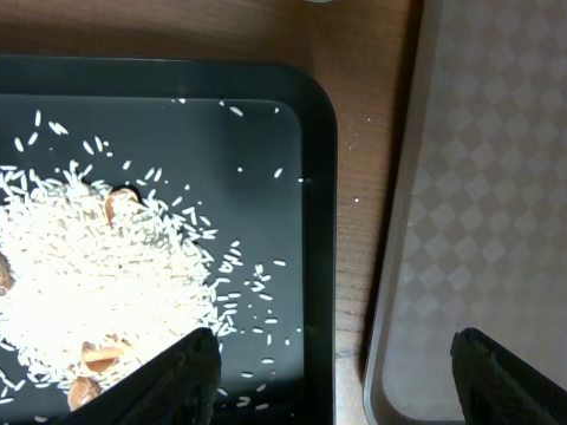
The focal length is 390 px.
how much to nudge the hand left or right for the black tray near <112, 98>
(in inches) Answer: left by 3.9
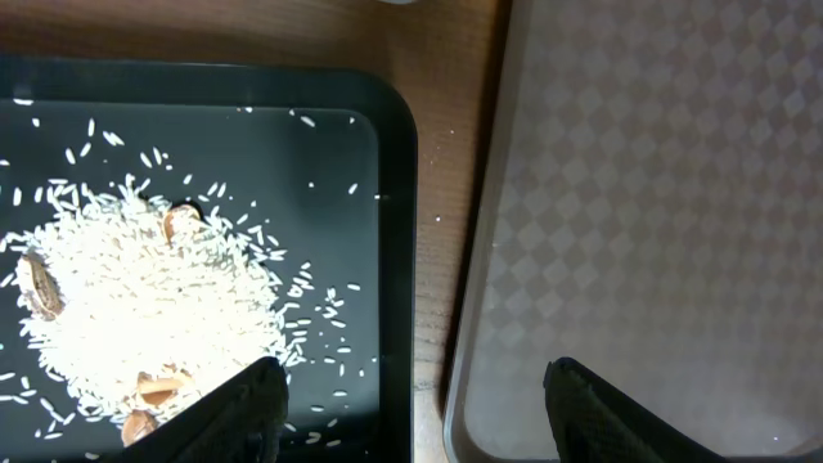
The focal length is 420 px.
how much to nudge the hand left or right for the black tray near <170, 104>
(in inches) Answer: left by 3.9
